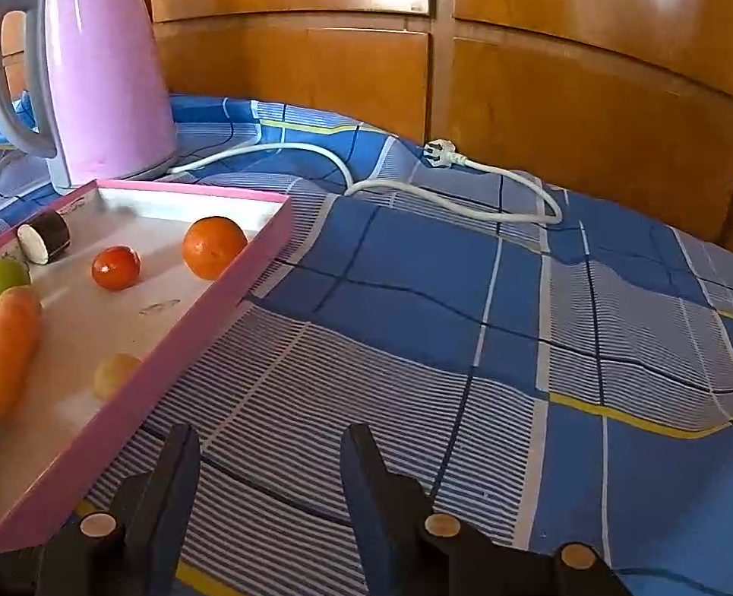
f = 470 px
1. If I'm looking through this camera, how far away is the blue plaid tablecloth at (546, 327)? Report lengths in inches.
11.2 in
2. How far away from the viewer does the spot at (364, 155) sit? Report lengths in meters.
0.481 m
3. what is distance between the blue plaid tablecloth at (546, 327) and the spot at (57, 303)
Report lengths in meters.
0.311 m
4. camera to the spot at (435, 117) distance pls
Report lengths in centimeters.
50.1 cm
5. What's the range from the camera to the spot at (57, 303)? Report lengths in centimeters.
24.5 cm
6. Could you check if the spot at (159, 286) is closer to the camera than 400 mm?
yes
